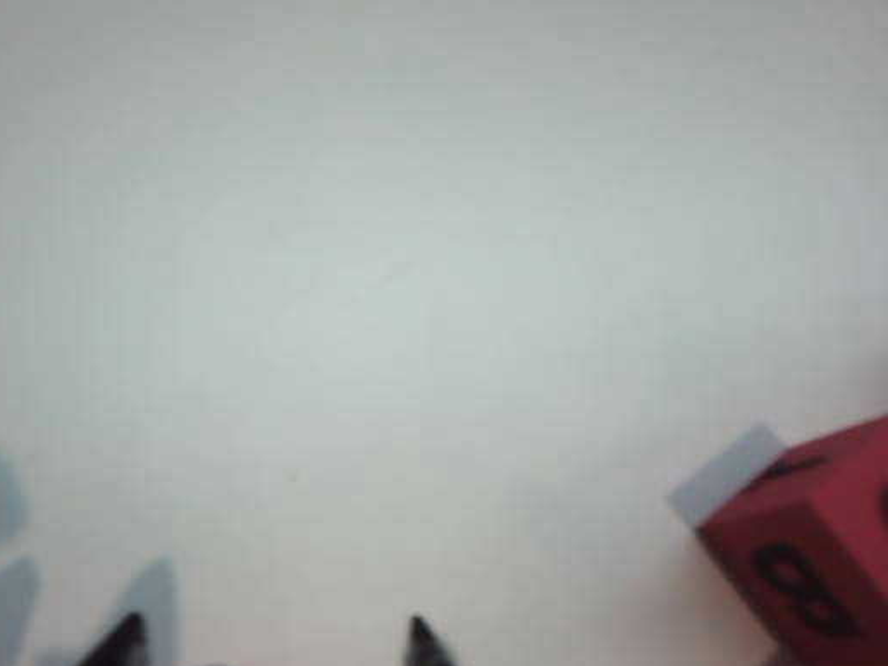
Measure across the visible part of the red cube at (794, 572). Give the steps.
Real size ≈ 6.4 cm
Edge pixels: (794, 448), (794, 651)
Size in pixels = 651 - 448 = 203 px
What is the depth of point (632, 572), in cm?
24.6
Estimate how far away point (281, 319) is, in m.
0.254
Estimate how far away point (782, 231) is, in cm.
31.3
